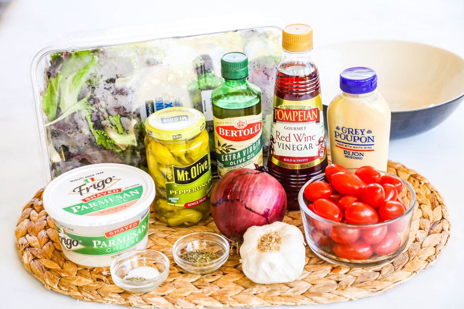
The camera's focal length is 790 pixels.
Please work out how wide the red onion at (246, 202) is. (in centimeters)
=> 8.4 cm
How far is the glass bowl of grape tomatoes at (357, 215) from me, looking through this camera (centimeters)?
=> The camera is 80.3 cm from the glass bowl of grape tomatoes at (357, 215).
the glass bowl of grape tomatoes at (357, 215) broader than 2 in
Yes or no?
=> Yes.
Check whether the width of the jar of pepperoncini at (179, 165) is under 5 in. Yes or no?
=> Yes.
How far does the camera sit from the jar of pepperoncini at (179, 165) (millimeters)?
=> The depth is 879 mm.
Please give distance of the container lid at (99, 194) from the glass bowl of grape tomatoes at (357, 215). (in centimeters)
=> Best guess: 28.5 cm.
